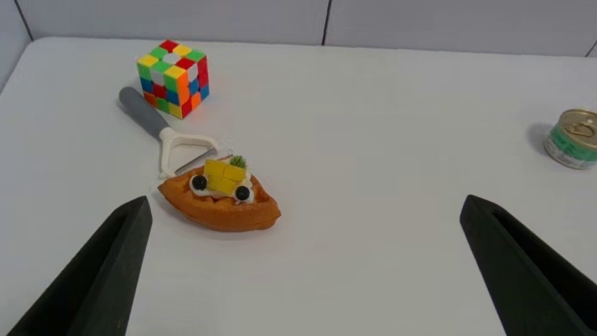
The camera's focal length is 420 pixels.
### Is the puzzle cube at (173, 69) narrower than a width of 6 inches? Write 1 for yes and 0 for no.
1

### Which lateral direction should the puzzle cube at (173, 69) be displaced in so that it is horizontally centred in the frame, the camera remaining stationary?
right

